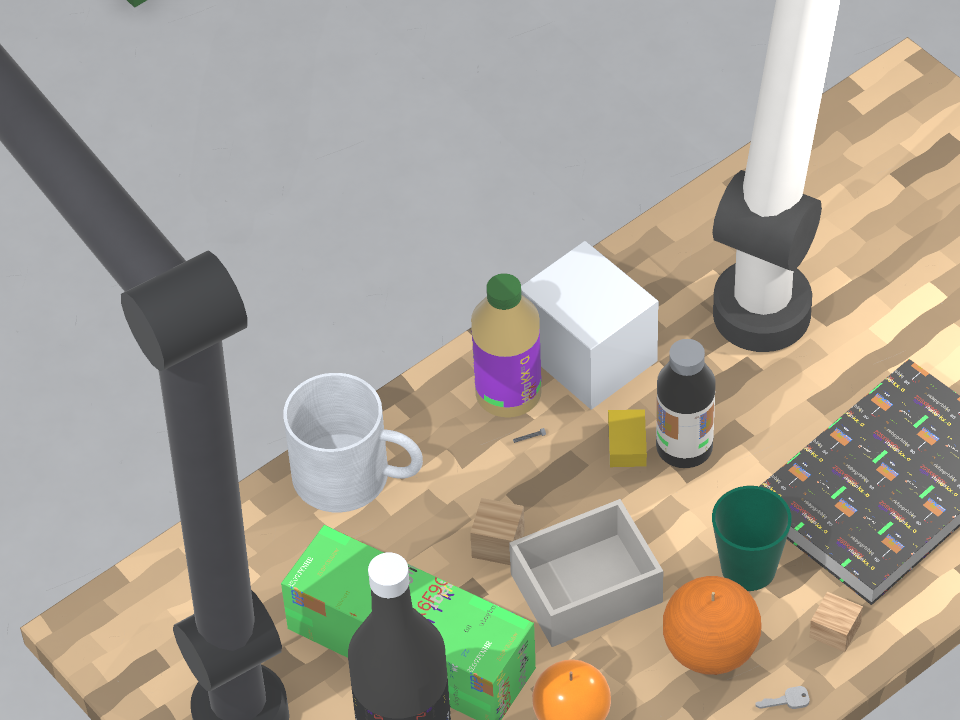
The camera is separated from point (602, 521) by 274 cm.
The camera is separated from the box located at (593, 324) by 280 cm.
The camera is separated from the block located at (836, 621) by 267 cm.
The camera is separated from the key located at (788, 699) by 265 cm.
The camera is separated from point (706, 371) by 274 cm.
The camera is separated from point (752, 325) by 286 cm.
